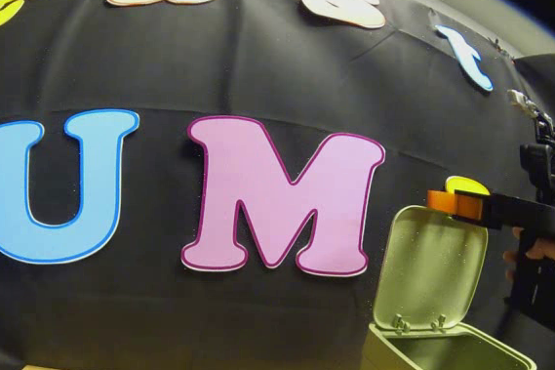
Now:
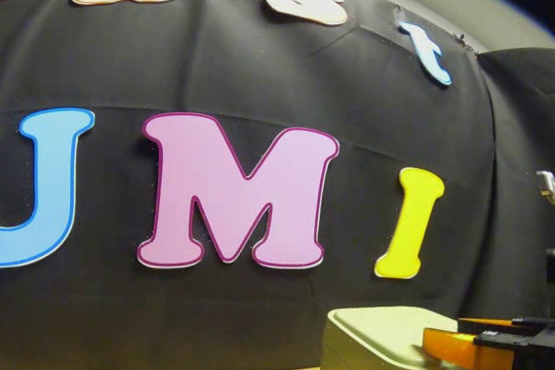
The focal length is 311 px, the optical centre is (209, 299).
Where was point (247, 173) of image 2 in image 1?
[292, 178]
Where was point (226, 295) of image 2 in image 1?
[269, 300]
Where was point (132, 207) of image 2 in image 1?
[177, 209]
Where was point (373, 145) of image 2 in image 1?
[418, 153]
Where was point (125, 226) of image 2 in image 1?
[170, 228]
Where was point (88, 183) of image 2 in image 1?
[133, 184]
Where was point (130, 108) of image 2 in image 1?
[174, 111]
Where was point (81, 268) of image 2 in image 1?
[125, 268]
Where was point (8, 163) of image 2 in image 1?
[53, 162]
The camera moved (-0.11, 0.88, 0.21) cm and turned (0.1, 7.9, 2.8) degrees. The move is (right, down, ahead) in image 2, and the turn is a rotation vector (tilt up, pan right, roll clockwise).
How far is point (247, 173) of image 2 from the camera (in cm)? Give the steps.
Same point in image 1: (292, 178)
Lens distortion: too large to triangulate
Depth: about 50.2 cm
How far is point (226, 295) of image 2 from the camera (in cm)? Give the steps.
Same point in image 1: (269, 300)
Lens distortion: small
Corrected for the turn = (269, 300) rotated by (-0.1, -7.9, -2.8) degrees = (225, 299)
Parallax in y = 299 - 295 = 4 px, too small to triangulate
Depth: about 60.0 cm
